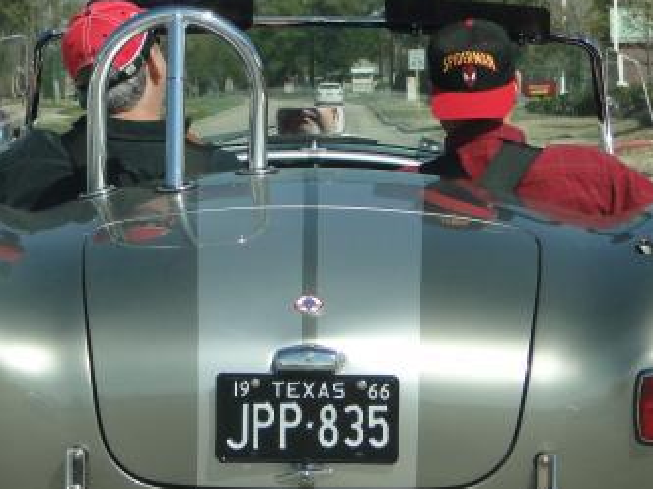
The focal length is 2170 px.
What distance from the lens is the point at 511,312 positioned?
440 centimetres

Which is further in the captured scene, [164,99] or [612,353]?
[164,99]

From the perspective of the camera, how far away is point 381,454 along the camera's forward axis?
4242 millimetres

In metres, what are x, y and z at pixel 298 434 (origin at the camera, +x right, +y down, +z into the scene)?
(-0.05, 0.37, 4.23)

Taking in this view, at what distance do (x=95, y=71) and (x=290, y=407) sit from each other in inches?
52.1

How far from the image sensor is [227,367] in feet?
14.0

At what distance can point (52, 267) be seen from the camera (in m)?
4.56

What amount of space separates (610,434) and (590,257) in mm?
475

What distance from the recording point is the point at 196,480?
14.0ft

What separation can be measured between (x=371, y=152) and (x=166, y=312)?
1.98 metres

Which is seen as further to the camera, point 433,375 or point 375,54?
point 375,54

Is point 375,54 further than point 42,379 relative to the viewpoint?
Yes

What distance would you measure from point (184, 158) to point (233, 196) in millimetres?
311

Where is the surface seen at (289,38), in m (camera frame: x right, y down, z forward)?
(-0.12, -0.64, 6.75)

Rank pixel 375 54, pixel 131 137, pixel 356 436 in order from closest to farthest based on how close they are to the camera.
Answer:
1. pixel 356 436
2. pixel 131 137
3. pixel 375 54

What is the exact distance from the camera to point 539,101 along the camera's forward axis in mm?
6634

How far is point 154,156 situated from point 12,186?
0.39 metres

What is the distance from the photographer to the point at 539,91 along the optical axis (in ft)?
21.9

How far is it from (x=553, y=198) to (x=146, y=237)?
1.06 metres

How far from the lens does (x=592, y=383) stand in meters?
4.30

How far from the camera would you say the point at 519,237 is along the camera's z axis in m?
4.72

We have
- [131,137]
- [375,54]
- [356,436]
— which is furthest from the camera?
[375,54]

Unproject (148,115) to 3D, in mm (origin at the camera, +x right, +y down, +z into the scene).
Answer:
(-462, -336, 5636)
